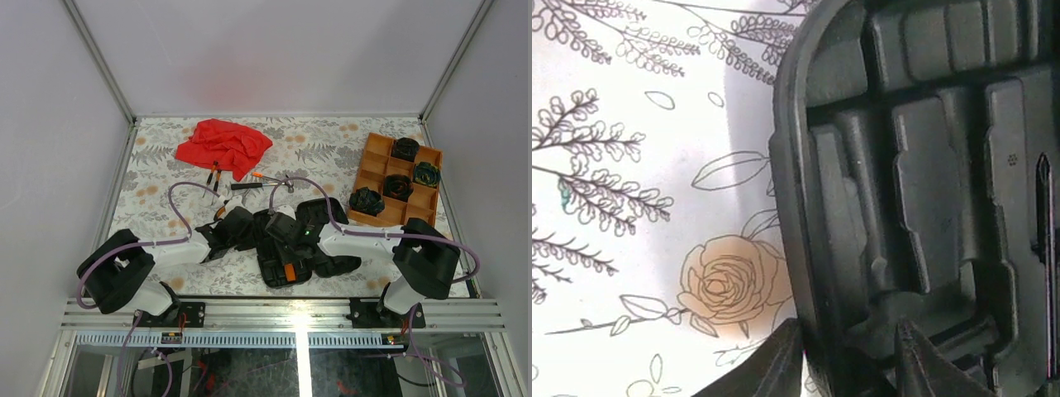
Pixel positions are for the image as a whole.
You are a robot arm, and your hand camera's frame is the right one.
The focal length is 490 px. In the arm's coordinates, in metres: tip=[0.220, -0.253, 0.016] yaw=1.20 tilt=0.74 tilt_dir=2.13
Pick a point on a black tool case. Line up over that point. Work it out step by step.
Black tool case: pixel (927, 161)
Where the gripper would land: (848, 330)
Error right in the picture ≈ 0.016 m
Error up in the picture ≈ 0.050 m
Picture right, in the arm's axes = (cos(yaw), sin(yaw)) = (cos(1.20), sin(1.20)) = (0.362, 0.932)
Picture up, in the arm's axes = (-sin(yaw), cos(yaw)) = (-0.932, 0.362)
Move = error right × picture right + error up × picture up = 0.016 × (0.362, 0.932) + 0.050 × (-0.932, 0.362) = (-0.041, 0.033) m
New position = tip + move = (0.220, -0.253) + (-0.041, 0.033) = (0.179, -0.220) m
Distance to move = √((-0.041)² + 0.033²) = 0.053 m
Lined up already (within 0.02 m)? 0.053 ≥ 0.02, so no
